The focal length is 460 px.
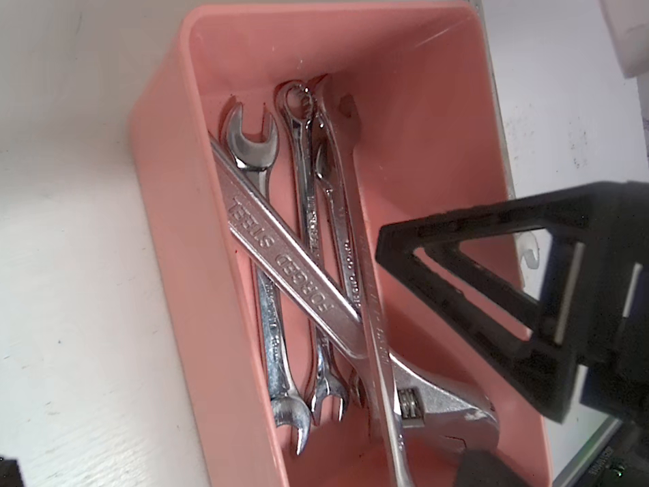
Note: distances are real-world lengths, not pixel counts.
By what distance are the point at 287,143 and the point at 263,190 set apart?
0.03 meters

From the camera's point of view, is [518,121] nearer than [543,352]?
No

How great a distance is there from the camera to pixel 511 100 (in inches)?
16.10

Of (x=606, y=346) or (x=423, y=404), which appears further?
(x=423, y=404)

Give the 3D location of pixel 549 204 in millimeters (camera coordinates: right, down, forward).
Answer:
(75, -13, 174)

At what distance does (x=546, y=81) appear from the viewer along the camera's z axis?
17.79 inches

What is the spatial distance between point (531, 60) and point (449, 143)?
0.23 metres

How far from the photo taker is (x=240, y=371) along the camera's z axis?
0.519 ft

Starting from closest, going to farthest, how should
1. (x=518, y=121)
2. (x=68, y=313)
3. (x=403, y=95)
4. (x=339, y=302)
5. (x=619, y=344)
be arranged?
1. (x=619, y=344)
2. (x=68, y=313)
3. (x=339, y=302)
4. (x=403, y=95)
5. (x=518, y=121)

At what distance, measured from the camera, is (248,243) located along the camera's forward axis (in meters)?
0.22

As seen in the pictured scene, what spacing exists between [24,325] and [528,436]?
0.24 m

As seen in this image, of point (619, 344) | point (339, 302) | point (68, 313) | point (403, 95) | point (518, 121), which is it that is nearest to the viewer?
point (619, 344)

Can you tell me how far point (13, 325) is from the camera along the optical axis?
0.544ft

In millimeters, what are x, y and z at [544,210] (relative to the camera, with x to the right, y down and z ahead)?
(74, -12, 175)

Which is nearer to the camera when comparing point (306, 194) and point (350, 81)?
point (306, 194)

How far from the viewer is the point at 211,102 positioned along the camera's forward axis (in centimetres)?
22.1

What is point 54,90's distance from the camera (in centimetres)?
17.3

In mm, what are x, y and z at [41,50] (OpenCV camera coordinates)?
(-118, -75, 170)

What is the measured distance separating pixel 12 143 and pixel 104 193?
0.04 metres

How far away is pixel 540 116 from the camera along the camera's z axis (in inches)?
17.44

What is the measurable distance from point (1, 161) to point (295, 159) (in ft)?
0.47

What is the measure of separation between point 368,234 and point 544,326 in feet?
0.44

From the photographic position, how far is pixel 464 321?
192 millimetres
